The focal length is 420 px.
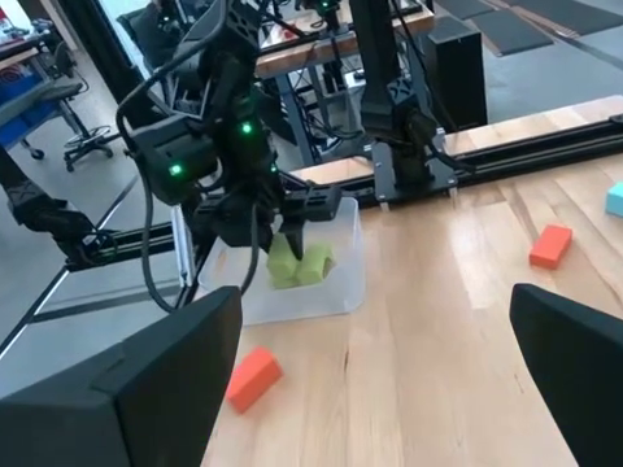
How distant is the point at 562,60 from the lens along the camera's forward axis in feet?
9.470

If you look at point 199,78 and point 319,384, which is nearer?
point 199,78

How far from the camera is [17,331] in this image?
87.00 inches

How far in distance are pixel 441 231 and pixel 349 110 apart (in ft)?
7.887

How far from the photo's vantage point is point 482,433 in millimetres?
342

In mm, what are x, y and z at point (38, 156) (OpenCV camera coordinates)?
(-2586, -736, 4107)

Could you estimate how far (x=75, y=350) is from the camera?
197.0 cm

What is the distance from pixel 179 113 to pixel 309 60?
1.473 metres

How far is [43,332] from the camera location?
7.103 feet

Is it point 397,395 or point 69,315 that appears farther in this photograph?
point 69,315

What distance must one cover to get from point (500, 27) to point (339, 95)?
206.7 centimetres

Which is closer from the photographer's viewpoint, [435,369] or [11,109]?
[435,369]

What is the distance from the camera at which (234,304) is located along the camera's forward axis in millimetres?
100

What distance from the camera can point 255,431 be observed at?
0.416 meters

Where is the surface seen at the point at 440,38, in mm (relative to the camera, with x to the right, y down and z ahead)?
(714, -1078, 2215)

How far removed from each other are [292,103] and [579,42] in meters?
2.644

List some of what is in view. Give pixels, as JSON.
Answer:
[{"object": "clear tub", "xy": [319, 279]}]

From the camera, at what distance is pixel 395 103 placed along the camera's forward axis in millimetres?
546
